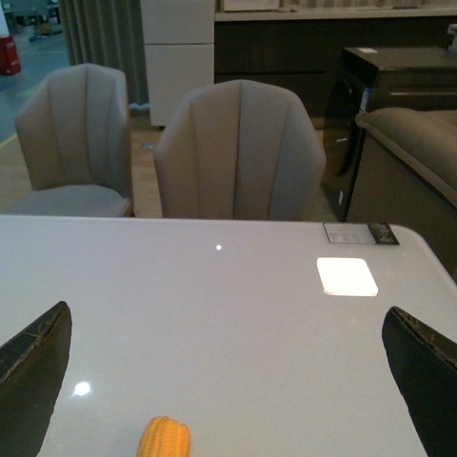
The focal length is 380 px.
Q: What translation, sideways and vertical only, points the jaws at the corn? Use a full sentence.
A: To line the gripper up with the corn, it should move 0.036 meters to the left and 0.284 meters down.
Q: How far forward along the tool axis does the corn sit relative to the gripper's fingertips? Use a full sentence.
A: Depth-wise, along the approach, the corn lies in front of the fingers by 0.139 meters.
